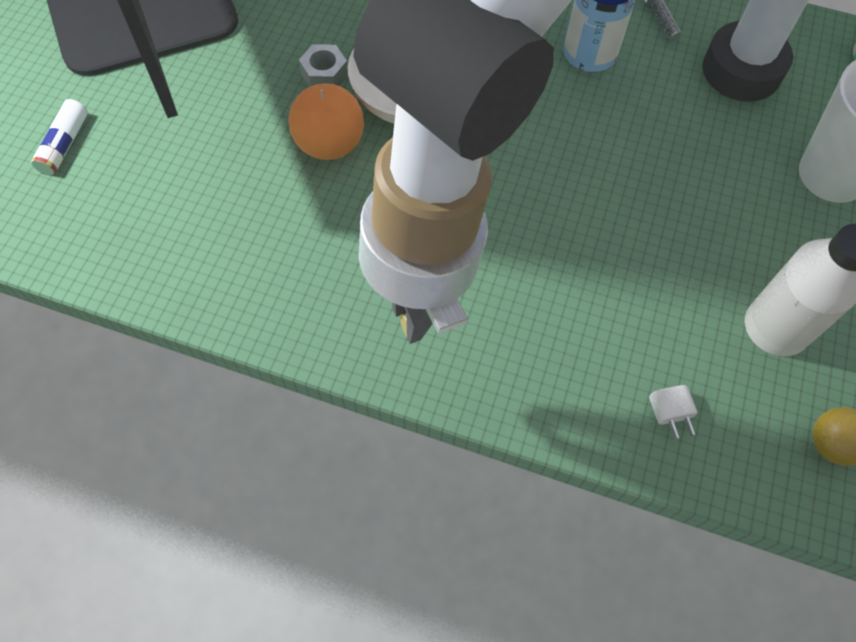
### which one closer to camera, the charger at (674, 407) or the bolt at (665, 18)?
the charger

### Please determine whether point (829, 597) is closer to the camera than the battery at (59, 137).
no

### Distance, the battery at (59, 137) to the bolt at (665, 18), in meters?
0.578 m

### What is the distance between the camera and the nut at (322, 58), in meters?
0.752 m

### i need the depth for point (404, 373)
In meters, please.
0.626 m

